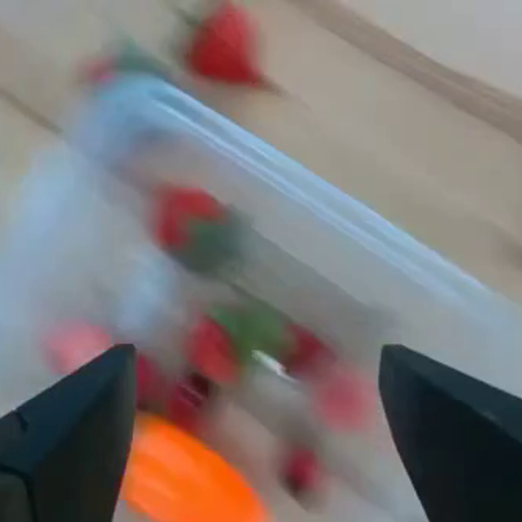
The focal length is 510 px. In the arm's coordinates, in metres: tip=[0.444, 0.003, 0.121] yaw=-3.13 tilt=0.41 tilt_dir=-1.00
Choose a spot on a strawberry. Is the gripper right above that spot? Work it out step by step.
Strawberry: at (221, 53)
Going straight down, the gripper lands at: (309, 319)
Offset right in the image ≈ -0.038 m
Offset up in the image ≈ 0.115 m
Image right, in the arm's axes = (cos(yaw), sin(yaw)) = (cos(-3.13), sin(-3.13)) = (-1.000, -0.012)
Image up, in the arm's axes = (-sin(yaw), cos(yaw)) = (0.012, -1.000)
Move = offset right · image right + offset up · image up = -0.038 · (-1.000, -0.012) + 0.115 · (0.012, -1.000) = (0.039, -0.115) m
New position = tip + move = (0.444, 0.003) + (0.039, -0.115) = (0.483, -0.112) m
Length of the move = √(0.039² + (-0.115)²) = 0.121 m
Lined up (within 0.02 m)? 0.121 ≥ 0.02, so no
